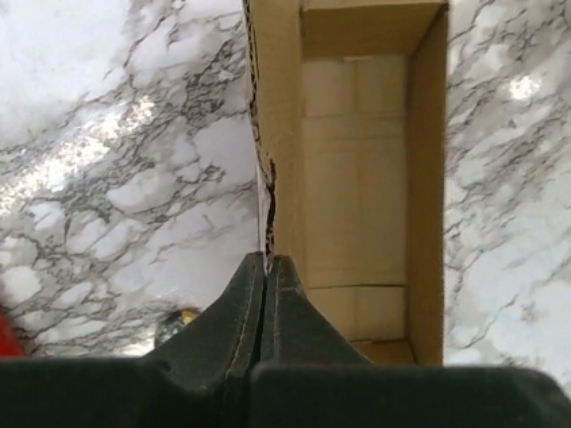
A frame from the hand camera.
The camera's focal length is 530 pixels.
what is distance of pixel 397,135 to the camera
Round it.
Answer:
31 centimeters
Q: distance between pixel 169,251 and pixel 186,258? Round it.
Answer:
1 centimeter
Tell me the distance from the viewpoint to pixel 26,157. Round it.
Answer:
30 centimeters
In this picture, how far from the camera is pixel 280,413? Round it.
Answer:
3 centimeters
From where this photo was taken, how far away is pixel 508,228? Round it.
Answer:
37 centimeters
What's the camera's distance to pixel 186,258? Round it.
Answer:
33 centimeters
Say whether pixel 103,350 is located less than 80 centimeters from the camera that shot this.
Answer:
yes
